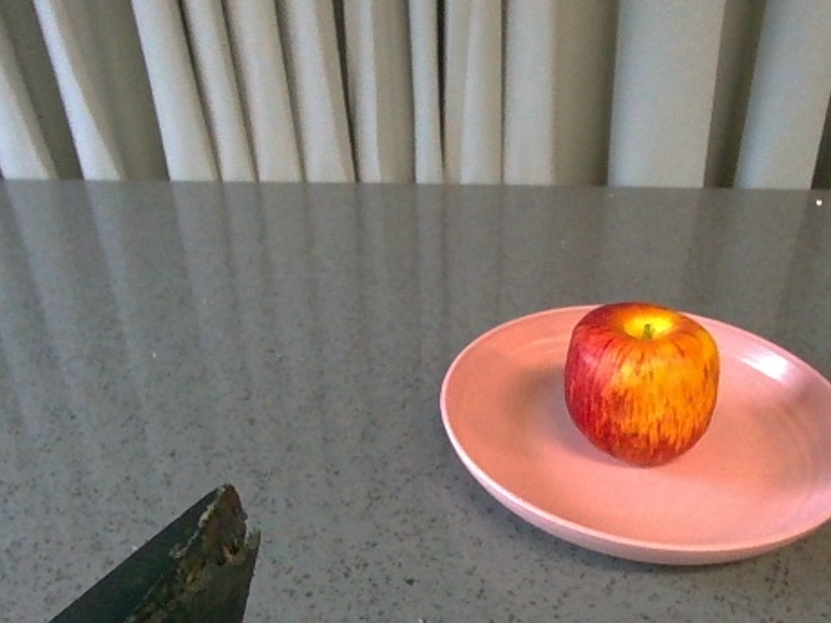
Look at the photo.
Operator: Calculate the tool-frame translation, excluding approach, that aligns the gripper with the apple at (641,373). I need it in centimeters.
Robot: The in-plane displacement from the gripper axis to the apple at (641,373) amounts to 6.4 centimeters to the right and 9.5 centimeters down.
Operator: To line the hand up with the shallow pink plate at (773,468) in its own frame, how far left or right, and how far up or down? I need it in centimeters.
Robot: It's 13.3 centimeters to the right and 14.9 centimeters down.
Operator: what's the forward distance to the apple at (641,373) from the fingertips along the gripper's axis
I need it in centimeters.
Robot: 18.1 centimeters in the pointing direction.
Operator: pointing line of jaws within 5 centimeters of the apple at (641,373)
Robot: no
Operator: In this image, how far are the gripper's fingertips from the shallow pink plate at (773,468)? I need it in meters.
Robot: roughly 0.272 meters
